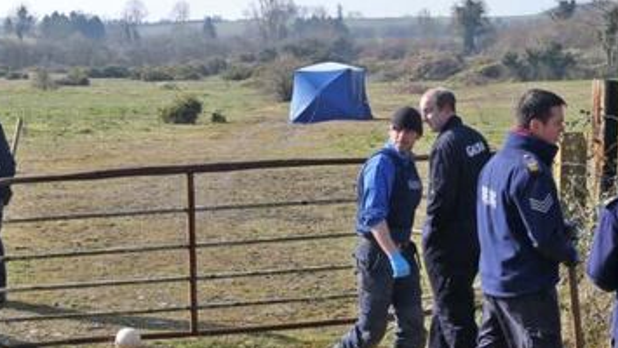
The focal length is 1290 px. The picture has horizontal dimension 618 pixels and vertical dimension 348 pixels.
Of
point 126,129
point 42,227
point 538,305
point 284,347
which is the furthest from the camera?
point 126,129

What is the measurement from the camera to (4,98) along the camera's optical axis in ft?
171

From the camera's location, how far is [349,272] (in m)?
11.7

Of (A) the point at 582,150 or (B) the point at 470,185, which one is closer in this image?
(B) the point at 470,185

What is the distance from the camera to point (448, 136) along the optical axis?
6.86 metres

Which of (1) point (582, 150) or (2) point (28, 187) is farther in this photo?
(2) point (28, 187)

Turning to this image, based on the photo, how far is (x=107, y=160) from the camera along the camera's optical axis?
82.2 feet

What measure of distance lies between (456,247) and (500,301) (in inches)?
43.2

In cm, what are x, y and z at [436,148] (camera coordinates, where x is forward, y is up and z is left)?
(691, 13, -68)

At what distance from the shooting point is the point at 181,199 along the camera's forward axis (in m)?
18.5

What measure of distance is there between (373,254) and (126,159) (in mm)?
18874

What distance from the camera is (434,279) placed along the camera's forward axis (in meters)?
6.98

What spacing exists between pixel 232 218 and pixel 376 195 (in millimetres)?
9383

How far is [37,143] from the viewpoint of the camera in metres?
28.9

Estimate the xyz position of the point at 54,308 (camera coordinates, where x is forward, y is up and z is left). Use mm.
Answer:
(10345, -1083, 2040)

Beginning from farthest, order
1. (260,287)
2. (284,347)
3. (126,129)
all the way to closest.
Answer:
1. (126,129)
2. (260,287)
3. (284,347)

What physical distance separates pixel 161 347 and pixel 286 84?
41725 millimetres

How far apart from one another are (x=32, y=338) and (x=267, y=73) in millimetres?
47181

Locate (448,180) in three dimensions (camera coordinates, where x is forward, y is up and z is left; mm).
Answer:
(6788, -33, -731)

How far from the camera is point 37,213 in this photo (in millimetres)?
17496

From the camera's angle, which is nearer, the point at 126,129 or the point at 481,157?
the point at 481,157

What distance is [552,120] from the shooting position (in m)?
5.69

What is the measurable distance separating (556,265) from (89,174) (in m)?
4.16
